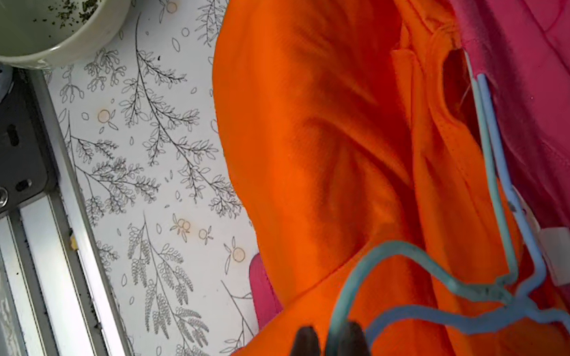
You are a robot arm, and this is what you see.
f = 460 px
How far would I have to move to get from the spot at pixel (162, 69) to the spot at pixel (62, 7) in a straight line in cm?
8.9 centimeters.
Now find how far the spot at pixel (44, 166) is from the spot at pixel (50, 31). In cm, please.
9.3 centimeters.
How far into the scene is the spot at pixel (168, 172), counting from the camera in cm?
33.2 centimeters.
